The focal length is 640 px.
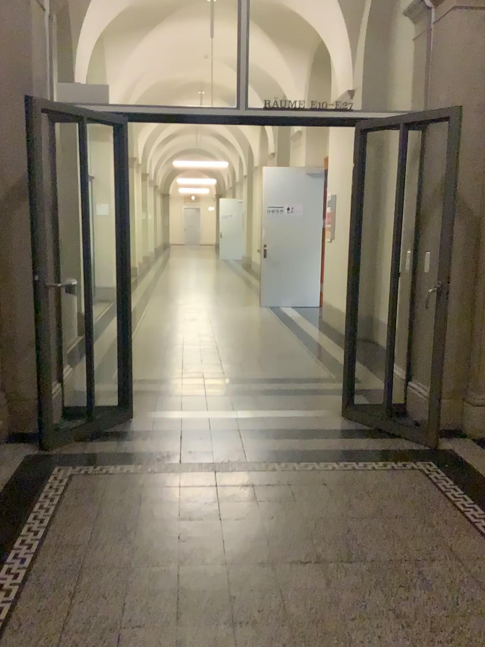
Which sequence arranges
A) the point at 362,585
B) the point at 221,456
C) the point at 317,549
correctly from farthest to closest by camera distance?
the point at 221,456 > the point at 317,549 > the point at 362,585

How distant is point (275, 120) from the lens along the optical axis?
4.41 meters

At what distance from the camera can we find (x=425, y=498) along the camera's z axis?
3.36m

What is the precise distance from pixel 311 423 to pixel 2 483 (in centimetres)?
210

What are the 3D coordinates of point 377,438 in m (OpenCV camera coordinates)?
(0.90, 0.76, 4.24)

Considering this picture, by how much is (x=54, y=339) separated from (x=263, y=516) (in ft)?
6.97

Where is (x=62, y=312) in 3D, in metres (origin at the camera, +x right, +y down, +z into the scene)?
(-1.32, -0.08, 4.67)

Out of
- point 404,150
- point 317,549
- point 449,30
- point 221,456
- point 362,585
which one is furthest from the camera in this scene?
point 404,150

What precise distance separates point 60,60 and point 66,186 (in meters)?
0.87

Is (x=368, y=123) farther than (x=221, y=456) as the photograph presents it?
Yes

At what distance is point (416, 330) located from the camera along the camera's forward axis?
4724mm

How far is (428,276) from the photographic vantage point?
182 inches

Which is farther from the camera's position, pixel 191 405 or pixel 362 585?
pixel 191 405

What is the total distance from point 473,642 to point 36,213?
11.4 ft

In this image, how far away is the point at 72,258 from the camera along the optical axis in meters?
4.80

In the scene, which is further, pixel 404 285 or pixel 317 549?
pixel 404 285

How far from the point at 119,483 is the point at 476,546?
1824mm

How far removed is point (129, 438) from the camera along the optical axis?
4.19 metres

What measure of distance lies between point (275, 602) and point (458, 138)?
3.26m

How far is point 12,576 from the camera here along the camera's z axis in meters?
2.54

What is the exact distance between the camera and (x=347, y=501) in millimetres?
3292

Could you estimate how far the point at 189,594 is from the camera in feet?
8.03

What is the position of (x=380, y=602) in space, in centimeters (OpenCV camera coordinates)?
(52, 106, 242)
